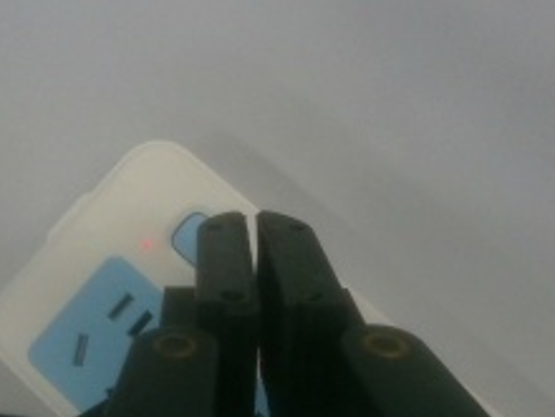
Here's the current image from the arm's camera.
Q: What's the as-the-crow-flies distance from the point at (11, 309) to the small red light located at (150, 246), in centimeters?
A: about 3.8 cm
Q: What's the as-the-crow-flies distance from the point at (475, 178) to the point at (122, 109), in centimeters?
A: about 11.0 cm
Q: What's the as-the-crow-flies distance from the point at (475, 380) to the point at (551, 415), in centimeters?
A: about 2.3 cm
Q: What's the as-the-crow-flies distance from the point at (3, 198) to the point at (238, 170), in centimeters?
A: about 7.4 cm
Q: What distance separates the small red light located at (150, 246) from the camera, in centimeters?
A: about 13.5 cm
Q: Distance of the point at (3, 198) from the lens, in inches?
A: about 6.4 in
